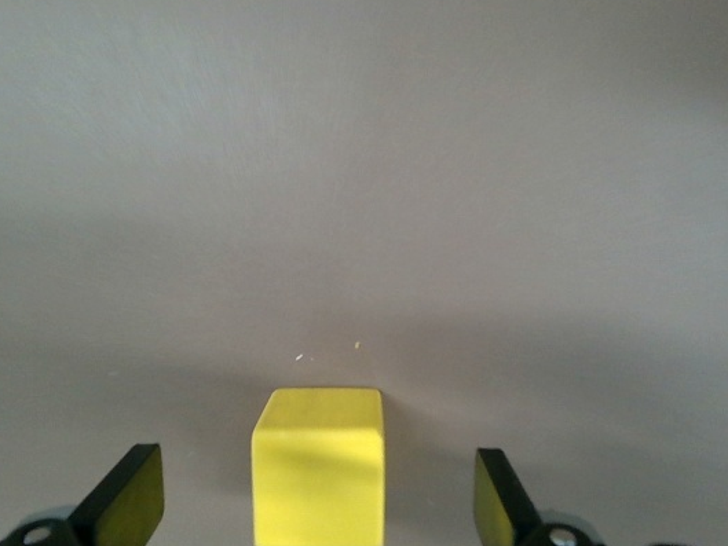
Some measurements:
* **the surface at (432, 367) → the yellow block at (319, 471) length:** 72 mm
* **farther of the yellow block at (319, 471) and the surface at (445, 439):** the surface at (445, 439)
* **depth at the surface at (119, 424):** 252 mm
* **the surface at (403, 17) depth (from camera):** 228 mm
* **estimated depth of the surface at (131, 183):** 239 mm
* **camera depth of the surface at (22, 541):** 102 mm
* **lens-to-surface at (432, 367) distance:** 244 mm
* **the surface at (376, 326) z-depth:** 243 mm
